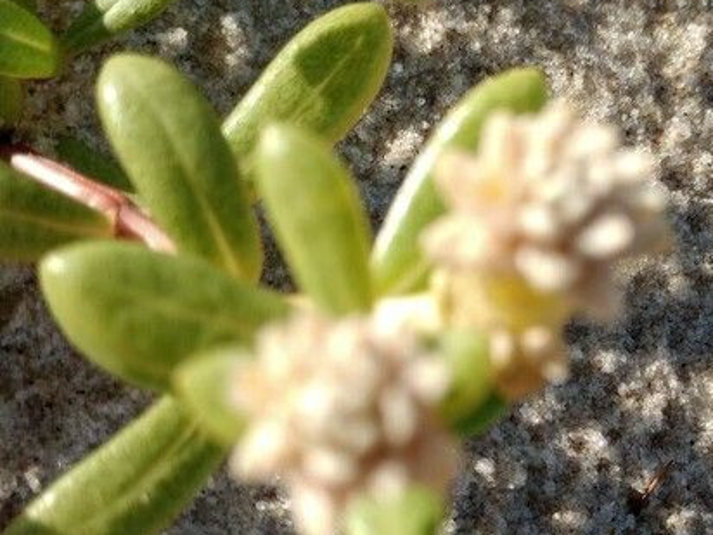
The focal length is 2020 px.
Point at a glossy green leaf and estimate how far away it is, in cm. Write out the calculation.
Location: (149, 307)
Edge pixels: (44, 293), (282, 315)
Size in the image = √((282 - 44)² + (315 - 293)²) = 239 px
Real size ≈ 2.1 cm
Distance from the camera = focal length · real size / size in the image = 2020 · 2.1 / 239 = 17.7 cm
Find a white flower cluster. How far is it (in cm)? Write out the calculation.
Location: (540, 236)
Edge pixels: (502, 385), (582, 122)
Size in the image = √((582 - 502)² + (385 - 122)²) = 275 px
Real size ≈ 2.3 cm
Distance from the camera = focal length · real size / size in the image = 2020 · 2.3 / 275 = 16.9 cm
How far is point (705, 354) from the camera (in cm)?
26.5
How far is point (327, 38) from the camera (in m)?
0.221
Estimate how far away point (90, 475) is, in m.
0.199
